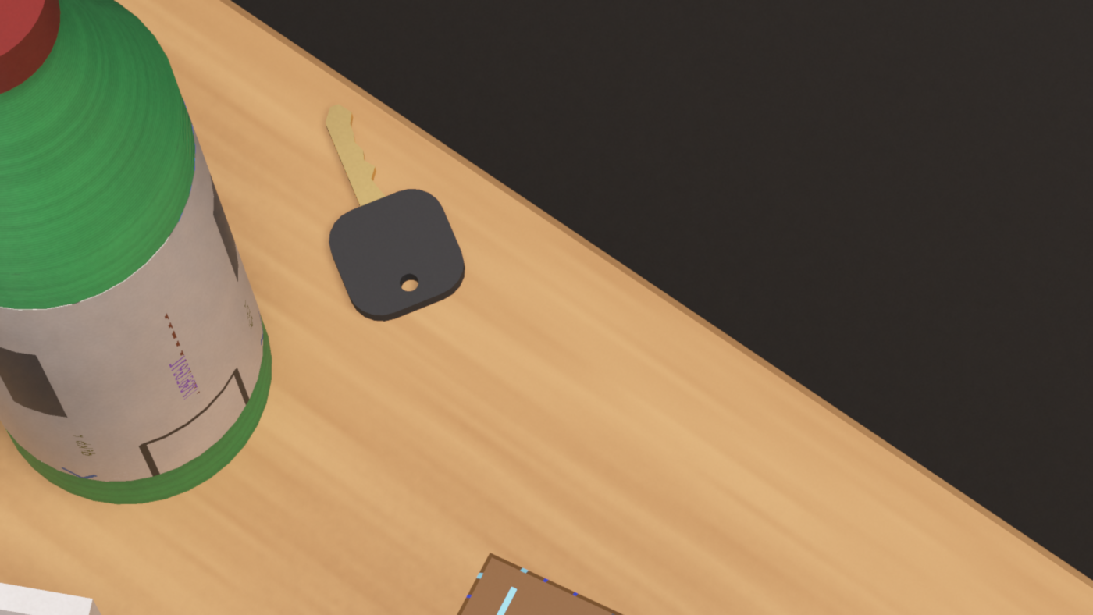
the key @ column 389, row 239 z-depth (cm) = 90.9
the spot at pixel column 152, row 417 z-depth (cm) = 85.3
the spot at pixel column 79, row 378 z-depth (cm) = 82.4
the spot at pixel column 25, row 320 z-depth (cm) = 79.6
